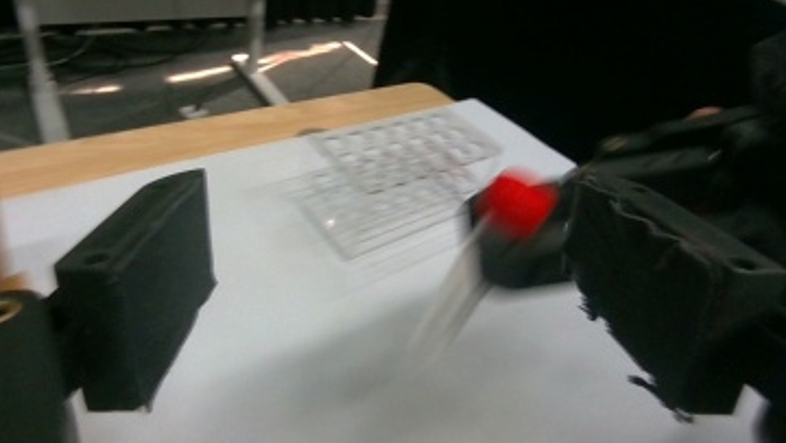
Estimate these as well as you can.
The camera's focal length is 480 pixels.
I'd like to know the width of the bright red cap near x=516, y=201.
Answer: 2.0 centimeters
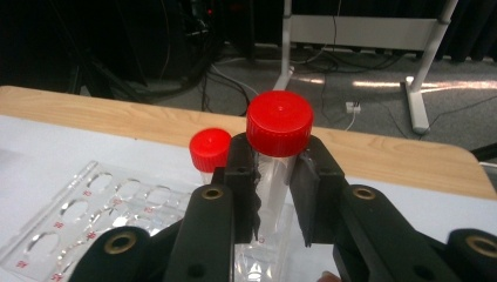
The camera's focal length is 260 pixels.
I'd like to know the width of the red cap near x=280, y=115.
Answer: 1.6 centimeters
